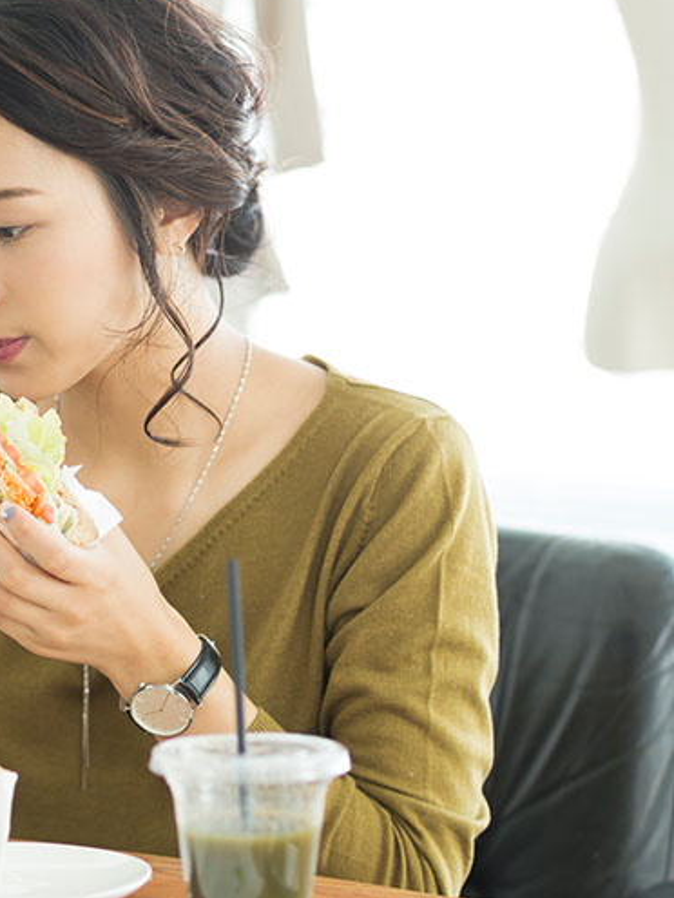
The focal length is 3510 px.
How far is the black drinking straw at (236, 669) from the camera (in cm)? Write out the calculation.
Edges: (233, 559), (243, 754)
Real size ≈ 10.1 cm
Size in the image = √((243 − 233)² + (754 − 559)²) = 195 px
Depth = focal length × real size ÷ size in the image = 3510 × 10.1 ÷ 195 = 181.8 cm
